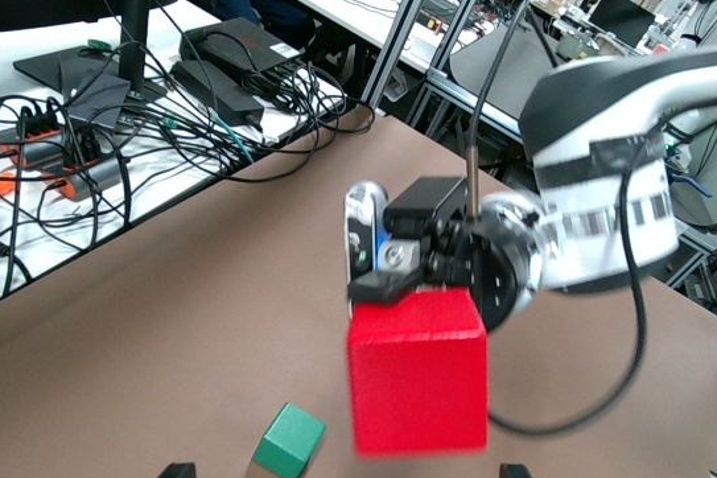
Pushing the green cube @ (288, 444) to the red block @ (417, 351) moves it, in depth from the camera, closer
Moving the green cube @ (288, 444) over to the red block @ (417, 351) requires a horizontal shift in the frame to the right.
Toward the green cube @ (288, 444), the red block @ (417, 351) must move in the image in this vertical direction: down.
